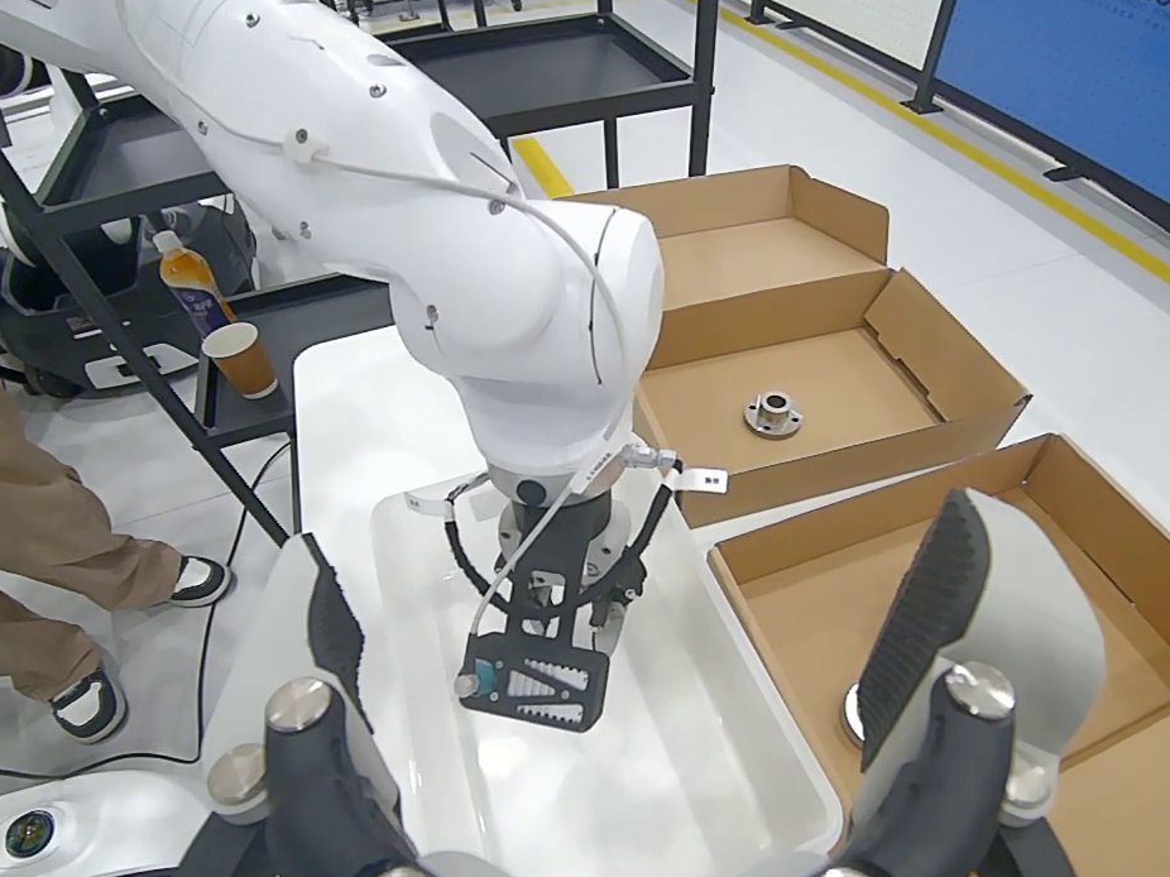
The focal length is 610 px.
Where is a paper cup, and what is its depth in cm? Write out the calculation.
Pixel: (235, 349)
Edges: (225, 326), (254, 398)
Size in pixels = sqrt((254 - 225)**2 + (398 - 326)**2) = 78 px
Physical size ~ 10.9 cm
Distance = focal length * physical size / size in pixels = 610 * 10.9 / 78 = 85.2 cm
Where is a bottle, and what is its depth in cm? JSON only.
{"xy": [185, 271], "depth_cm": 88.5}
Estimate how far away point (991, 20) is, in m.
2.10
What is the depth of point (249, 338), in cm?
87.3
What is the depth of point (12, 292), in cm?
122.9
